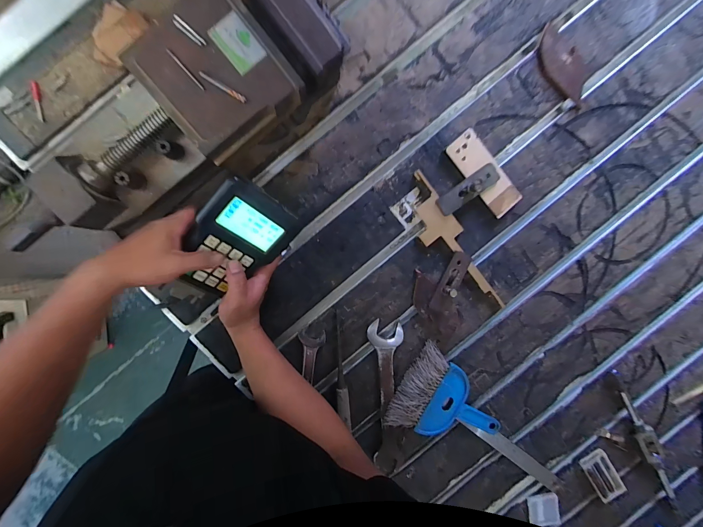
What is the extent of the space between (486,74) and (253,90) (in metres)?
0.337

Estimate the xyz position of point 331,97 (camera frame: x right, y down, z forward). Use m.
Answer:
(-0.027, -0.232, 0.449)

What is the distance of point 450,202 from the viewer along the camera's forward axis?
0.473 m

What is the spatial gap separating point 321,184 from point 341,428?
0.333 meters

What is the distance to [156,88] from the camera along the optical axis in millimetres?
334

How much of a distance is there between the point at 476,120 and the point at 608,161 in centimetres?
22.3

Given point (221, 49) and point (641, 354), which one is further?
point (641, 354)

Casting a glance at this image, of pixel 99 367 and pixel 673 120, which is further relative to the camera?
pixel 99 367

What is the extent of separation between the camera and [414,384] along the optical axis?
50.0cm

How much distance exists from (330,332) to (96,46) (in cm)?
48.6

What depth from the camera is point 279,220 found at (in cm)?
39.3

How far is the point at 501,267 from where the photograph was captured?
0.507m

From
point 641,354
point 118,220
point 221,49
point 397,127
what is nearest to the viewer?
point 221,49

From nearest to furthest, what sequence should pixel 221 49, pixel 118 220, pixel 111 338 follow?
pixel 221 49
pixel 118 220
pixel 111 338

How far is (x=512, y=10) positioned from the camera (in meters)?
0.452

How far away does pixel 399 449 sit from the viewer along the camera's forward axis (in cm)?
52.7

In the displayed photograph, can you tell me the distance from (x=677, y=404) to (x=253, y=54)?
33.89 inches

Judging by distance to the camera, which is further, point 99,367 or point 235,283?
point 99,367

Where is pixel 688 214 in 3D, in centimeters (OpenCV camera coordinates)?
(54.4, -7.9, 51.7)

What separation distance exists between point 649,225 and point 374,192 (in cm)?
45.3

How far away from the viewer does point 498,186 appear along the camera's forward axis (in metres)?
0.474

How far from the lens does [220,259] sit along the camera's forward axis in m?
0.384

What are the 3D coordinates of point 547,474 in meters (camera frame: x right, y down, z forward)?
(0.349, 0.375, 0.570)
